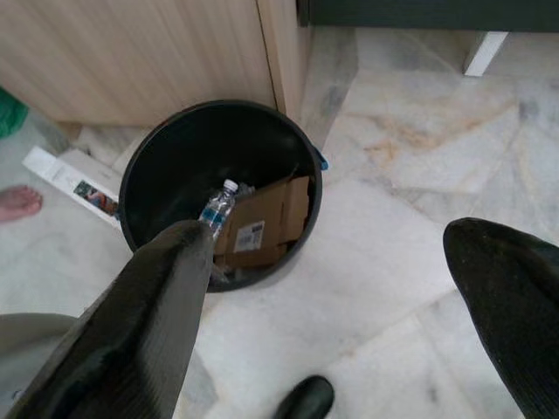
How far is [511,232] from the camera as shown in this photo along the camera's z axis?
0.078 meters

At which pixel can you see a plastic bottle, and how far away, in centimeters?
(214, 208), 70.9 centimeters

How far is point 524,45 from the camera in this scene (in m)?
0.827

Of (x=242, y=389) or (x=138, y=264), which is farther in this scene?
(x=242, y=389)

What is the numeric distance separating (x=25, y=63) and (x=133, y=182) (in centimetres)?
33.0

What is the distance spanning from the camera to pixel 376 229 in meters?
0.717

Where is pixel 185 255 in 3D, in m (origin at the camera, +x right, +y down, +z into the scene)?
(-0.020, 0.010, 0.077)

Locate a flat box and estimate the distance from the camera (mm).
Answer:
[74, 179], 814 mm

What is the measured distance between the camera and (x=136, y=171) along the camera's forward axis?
1.731 ft

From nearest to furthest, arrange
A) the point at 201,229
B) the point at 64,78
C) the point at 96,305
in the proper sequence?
1. the point at 96,305
2. the point at 201,229
3. the point at 64,78

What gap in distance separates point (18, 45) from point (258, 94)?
398 millimetres

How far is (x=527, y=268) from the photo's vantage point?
67 mm

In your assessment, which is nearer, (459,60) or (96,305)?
(96,305)

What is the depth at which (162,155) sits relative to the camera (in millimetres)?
566

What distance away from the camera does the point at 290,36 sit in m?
0.570

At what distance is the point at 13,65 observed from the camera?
2.081 ft

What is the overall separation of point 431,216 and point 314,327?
0.323 m

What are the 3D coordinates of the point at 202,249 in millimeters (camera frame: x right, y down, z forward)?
(-20, 11, 91)

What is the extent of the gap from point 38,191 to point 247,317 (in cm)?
60.0

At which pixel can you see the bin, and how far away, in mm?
(131, 174), 516 mm
